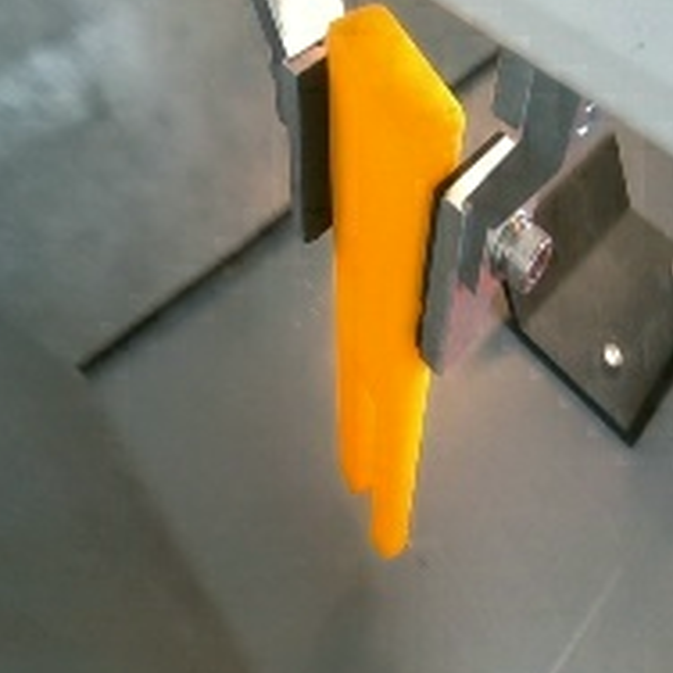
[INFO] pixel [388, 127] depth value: 114 millimeters
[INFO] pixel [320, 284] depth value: 352 millimeters
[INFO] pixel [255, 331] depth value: 335 millimeters
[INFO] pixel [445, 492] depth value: 283 millimeters
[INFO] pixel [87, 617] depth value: 202 millimeters
